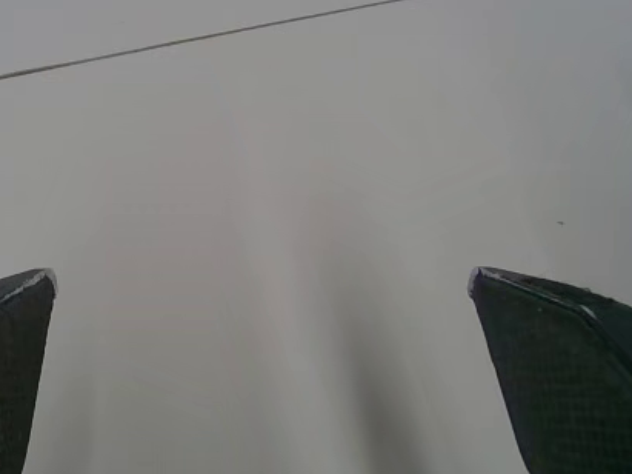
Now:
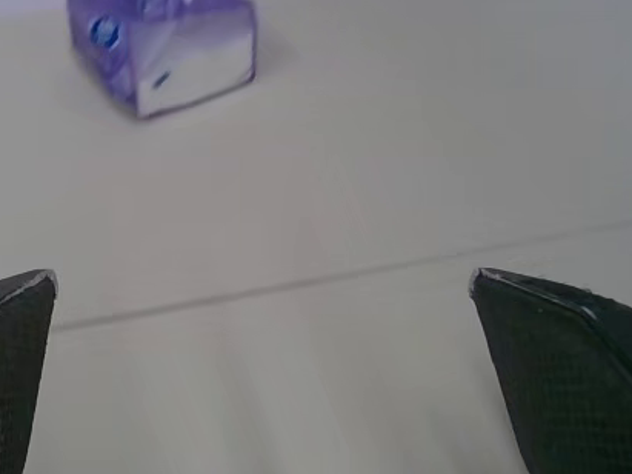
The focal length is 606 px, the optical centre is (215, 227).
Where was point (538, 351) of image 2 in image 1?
on the gripper
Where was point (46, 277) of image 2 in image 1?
on the gripper
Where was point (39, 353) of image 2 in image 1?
on the gripper
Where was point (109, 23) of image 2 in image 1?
out of view
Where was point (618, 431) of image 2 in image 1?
on the gripper
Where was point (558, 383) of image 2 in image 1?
on the gripper
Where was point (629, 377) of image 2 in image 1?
on the gripper
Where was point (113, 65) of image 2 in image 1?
out of view
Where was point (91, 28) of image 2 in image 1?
out of view
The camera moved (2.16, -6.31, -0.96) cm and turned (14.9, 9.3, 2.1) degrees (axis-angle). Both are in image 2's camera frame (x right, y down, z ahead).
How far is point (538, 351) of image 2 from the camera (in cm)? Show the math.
Match in image 1: it moves with the camera, so can't triangulate
Depth ≈ 8.2 cm
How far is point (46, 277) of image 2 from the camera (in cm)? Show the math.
Match in image 1: it moves with the camera, so can't triangulate
Depth ≈ 9.7 cm
